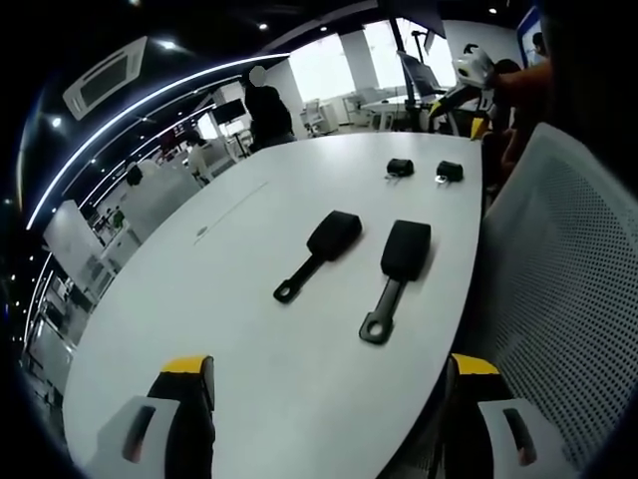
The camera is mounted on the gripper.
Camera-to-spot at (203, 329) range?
10.4in
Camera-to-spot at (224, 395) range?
7.4in
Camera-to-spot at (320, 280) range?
10.8in
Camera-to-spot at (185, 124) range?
141.0in
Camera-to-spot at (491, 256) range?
8.0in
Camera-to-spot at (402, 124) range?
75.2in
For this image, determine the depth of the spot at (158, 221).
31.5in
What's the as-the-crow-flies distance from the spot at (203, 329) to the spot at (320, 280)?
7.7in
